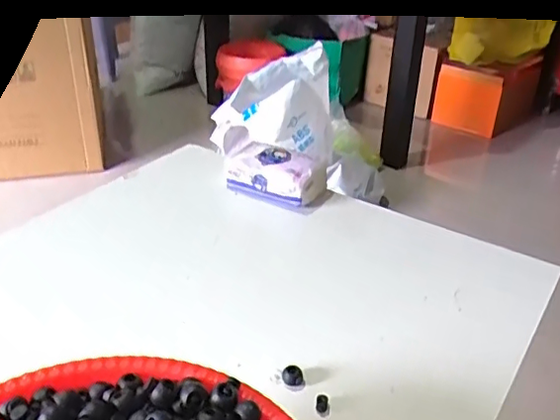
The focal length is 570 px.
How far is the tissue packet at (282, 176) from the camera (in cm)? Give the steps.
Edges: (225, 158), (325, 191)
Physical size ≈ 12.9 cm
Size in pixels = √((325 - 225)² + (191 - 158)²) = 105 px
Depth = focal length × physical size / size in pixels = 570 × 12.9 / 105 = 70.0 cm
